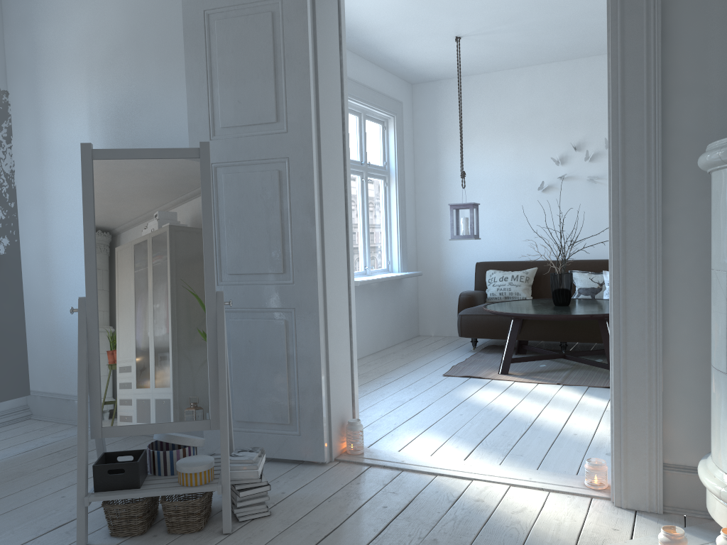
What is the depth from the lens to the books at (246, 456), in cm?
255.2
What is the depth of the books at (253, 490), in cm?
254.2
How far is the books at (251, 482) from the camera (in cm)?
254.8
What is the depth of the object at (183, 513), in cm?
248.3
